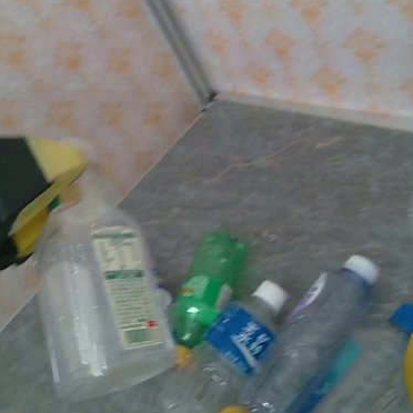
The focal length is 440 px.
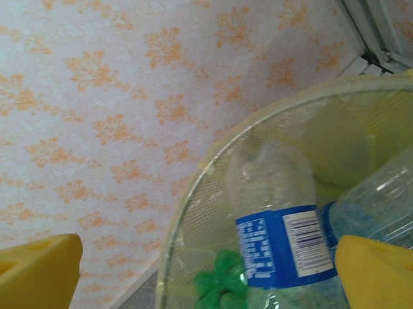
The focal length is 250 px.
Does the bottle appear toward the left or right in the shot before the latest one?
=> Left
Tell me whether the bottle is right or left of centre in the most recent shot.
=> Right
